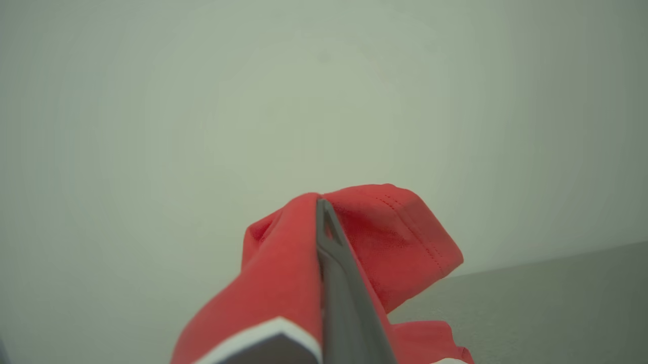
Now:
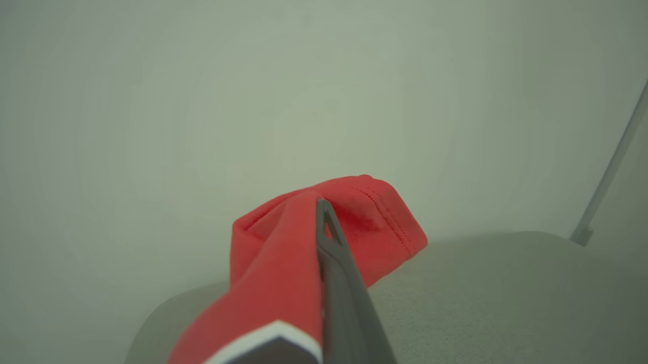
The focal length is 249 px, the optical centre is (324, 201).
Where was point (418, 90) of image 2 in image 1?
[462, 136]
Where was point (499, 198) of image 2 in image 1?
[574, 205]
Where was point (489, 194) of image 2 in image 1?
[561, 203]
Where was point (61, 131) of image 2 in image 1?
[255, 203]
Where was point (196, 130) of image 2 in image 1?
[322, 191]
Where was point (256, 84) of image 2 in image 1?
[353, 159]
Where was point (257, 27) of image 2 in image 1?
[350, 128]
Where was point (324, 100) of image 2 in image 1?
[395, 158]
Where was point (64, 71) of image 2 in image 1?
[258, 172]
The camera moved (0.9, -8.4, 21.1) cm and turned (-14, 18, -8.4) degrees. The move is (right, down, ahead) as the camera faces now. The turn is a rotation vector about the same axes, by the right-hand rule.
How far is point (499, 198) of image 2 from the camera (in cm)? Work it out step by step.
Same point in image 1: (574, 205)
Lens distortion: too large to triangulate
Estimated depth ~ 66.6 cm
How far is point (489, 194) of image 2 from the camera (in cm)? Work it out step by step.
Same point in image 1: (561, 203)
Lens distortion: too large to triangulate
Estimated depth ~ 64.9 cm
